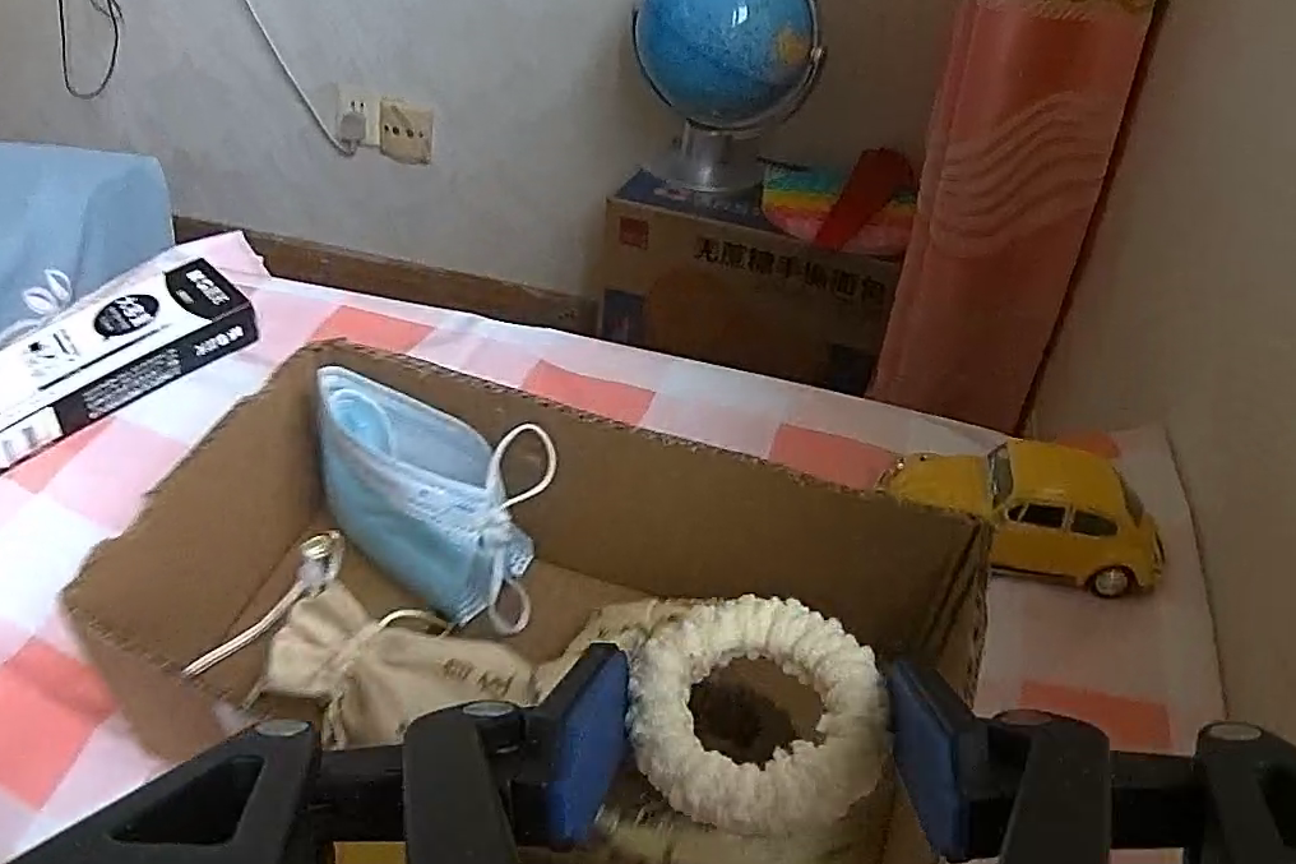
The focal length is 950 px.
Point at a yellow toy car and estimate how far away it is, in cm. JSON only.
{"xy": [1059, 506], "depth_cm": 33.8}
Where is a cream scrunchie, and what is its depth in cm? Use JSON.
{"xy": [810, 782], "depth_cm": 13.1}
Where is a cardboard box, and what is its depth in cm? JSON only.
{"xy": [698, 276], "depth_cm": 101.7}
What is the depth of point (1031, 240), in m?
0.750
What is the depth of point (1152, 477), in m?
0.432
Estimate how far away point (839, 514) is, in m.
0.280
